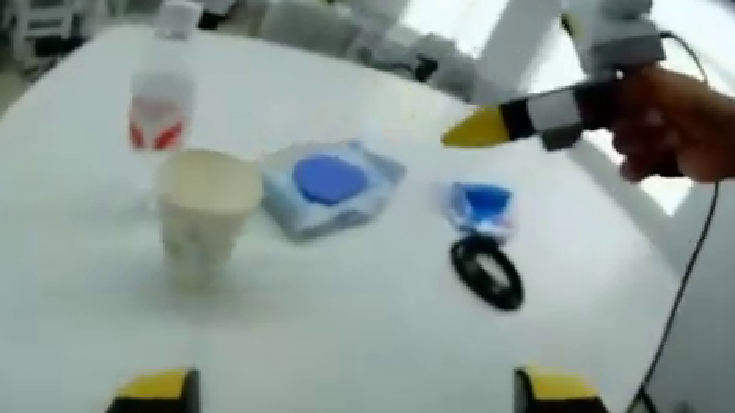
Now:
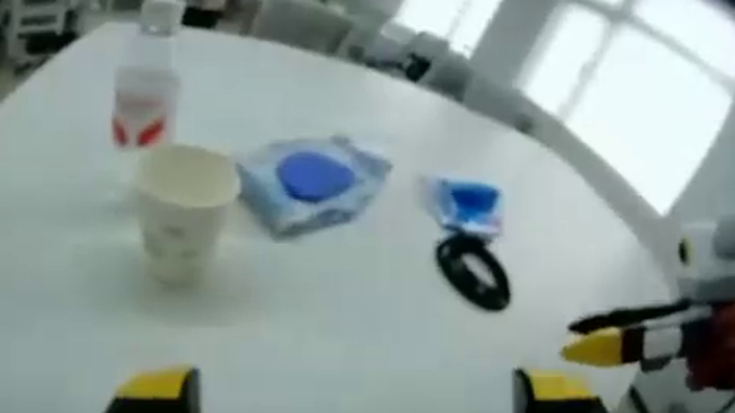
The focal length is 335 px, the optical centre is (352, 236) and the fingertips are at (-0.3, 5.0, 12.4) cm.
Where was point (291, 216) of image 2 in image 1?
[307, 219]
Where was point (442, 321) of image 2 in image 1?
[454, 322]
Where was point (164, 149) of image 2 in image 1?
[183, 154]
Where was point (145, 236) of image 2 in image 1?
[164, 241]
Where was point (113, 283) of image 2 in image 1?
[128, 289]
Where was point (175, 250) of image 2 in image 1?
[195, 255]
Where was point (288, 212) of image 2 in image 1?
[304, 215]
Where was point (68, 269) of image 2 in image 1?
[84, 274]
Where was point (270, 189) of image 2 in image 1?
[287, 193]
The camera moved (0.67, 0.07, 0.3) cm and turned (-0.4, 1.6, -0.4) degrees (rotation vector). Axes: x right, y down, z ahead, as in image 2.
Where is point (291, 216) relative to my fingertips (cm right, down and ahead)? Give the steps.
Same point in image 1: (307, 219)
Lens distortion: small
Corrected for the turn = (307, 219) rotated by (0.4, -1.6, 0.4) degrees = (298, 216)
Disparity in x = 298 − 291 = 7 px, too small to triangulate
Depth ≈ 30.9 cm
Right of the camera = (x − centre x) × depth / focal length = (291 − 352) × 30.9 / 335 = -5.6 cm
Down from the camera = (y − centre y) × depth / focal length = (216 − 236) × 30.9 / 335 = -1.8 cm
Offset = (right, down, depth) − fingertips = (-5.6, -1.8, 30.9) − (-0.3, 5.0, 12.4) = (-5.3, -6.8, 18.5) cm
If I closed now, would that point be between the fingertips? no
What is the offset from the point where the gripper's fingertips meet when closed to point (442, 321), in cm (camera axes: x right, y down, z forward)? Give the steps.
Same point in image 1: (454, 322)
Lens distortion: small
Corrected for the turn = (454, 322) rotated by (0.4, -1.6, 0.4) degrees = (443, 320)
Disparity in x = 443 − 442 = 1 px, too small to triangulate
Depth ≈ 30.6 cm
Right of the camera ≈ 8.6 cm
Down from the camera ≈ 8.1 cm
Offset = (right, down, depth) − fingertips = (8.6, 8.1, 30.6) − (-0.3, 5.0, 12.4) = (8.9, 3.1, 18.2) cm
If I closed now, would that point be between the fingertips? no
